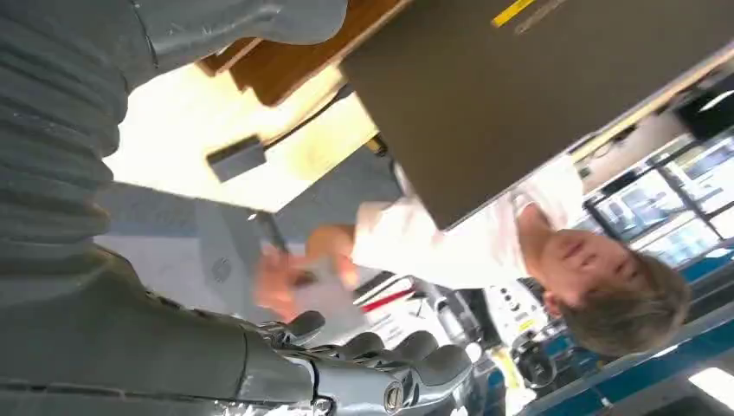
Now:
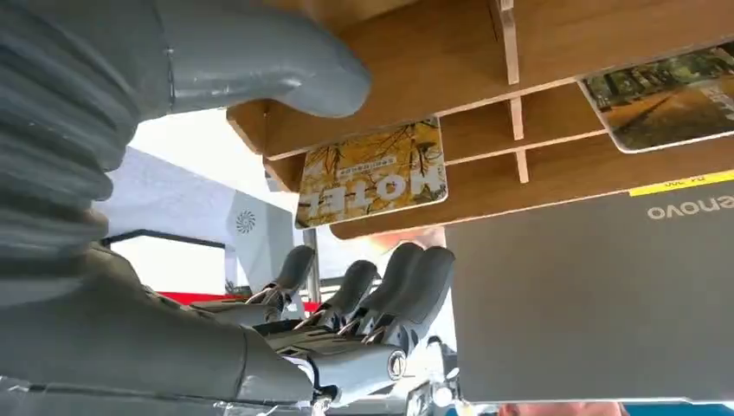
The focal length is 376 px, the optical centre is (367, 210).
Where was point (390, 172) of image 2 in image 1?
out of view
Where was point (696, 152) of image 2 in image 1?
out of view
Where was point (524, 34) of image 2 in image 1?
out of view
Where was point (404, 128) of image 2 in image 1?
out of view
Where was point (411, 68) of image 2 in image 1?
out of view
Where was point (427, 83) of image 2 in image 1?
out of view
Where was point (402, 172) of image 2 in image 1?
out of view
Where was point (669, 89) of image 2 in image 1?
out of view
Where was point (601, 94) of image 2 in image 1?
out of view
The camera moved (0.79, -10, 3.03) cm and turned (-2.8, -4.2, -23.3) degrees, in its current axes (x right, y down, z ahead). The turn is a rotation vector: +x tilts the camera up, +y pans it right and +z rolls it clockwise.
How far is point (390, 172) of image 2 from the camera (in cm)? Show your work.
Match in image 1: out of view, so can't triangulate
Estimated depth ≈ 13.0 cm
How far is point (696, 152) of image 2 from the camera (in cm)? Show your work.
Match in image 1: out of view, so can't triangulate
Estimated depth ≈ 14.6 cm
